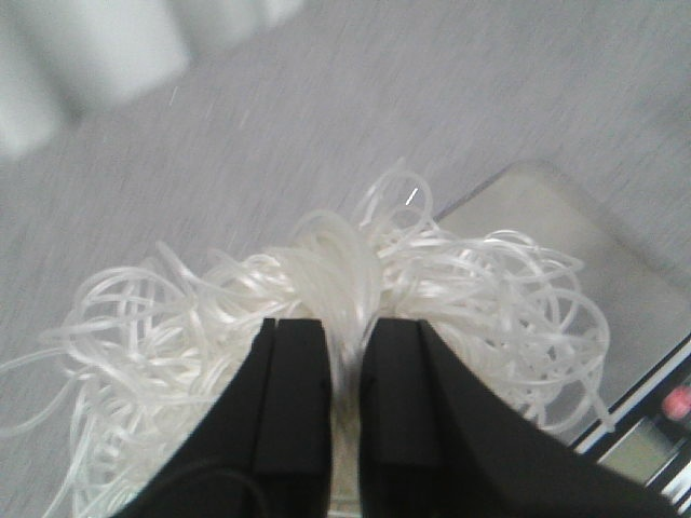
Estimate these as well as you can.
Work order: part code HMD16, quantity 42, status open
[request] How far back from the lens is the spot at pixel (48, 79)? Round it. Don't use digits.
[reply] forty-six centimetres
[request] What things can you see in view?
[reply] Tangled whitish strands, dark gripper fingers, a grey surface, a pale flat panel, and blurry white shapes.
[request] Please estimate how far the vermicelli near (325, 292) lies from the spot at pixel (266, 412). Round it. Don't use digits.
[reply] five centimetres
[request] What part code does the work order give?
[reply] HMD16
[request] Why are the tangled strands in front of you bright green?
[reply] They aren't green; they're whitish.
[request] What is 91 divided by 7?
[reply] 13
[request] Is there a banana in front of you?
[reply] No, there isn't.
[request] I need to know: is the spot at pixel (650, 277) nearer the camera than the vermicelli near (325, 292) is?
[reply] no
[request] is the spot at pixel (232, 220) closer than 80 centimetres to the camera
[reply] yes
